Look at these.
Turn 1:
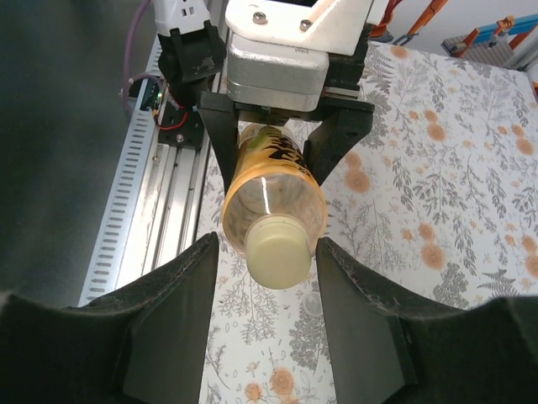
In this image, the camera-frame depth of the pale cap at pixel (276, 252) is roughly 15 centimetres.
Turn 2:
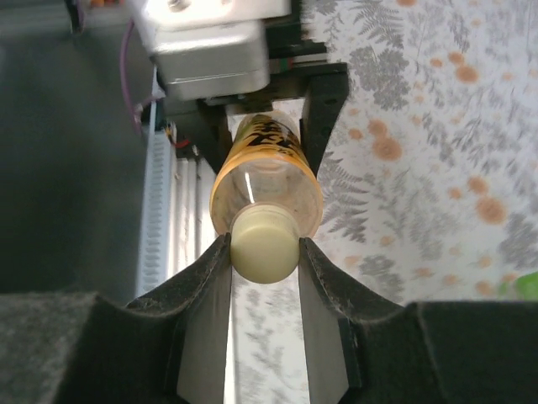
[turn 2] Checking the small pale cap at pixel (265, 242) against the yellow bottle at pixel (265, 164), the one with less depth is the small pale cap.
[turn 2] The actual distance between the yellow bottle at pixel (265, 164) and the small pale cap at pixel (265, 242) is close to 5 centimetres.
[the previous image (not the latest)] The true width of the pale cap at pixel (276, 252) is 3 centimetres.
